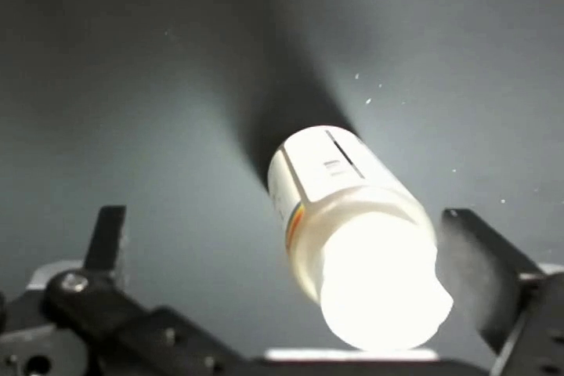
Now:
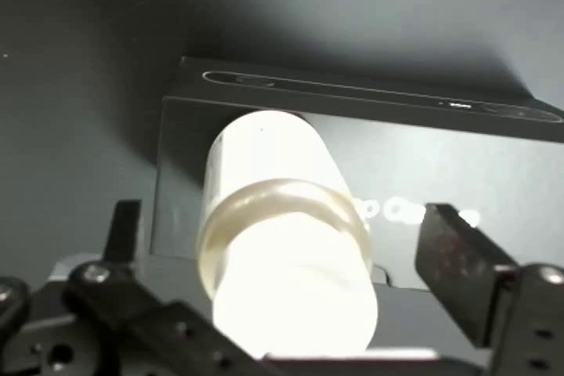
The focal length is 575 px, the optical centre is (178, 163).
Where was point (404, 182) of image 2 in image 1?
out of view
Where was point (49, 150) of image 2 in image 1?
out of view
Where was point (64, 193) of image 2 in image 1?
out of view
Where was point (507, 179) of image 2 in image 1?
out of view
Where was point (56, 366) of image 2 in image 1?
on the gripper
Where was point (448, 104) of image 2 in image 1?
out of view
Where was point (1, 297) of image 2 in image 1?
on the gripper
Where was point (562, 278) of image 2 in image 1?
on the gripper
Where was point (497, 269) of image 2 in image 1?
on the gripper
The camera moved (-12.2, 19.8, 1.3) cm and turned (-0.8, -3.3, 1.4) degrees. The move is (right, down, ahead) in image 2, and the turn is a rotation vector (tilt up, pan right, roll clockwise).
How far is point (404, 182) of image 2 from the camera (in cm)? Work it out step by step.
Same point in image 1: out of view, so can't triangulate
Depth by eye ≈ 23.3 cm
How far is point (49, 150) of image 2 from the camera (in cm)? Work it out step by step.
Same point in image 1: out of view, so can't triangulate
Depth by eye ≈ 35.7 cm
